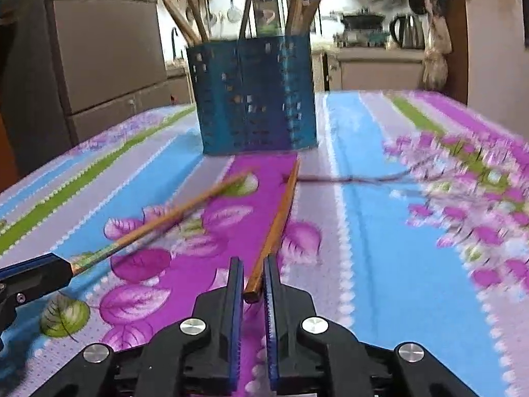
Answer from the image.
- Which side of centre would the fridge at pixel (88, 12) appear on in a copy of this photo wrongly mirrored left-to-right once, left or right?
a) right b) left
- a
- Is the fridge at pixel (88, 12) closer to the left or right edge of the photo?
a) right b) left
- b
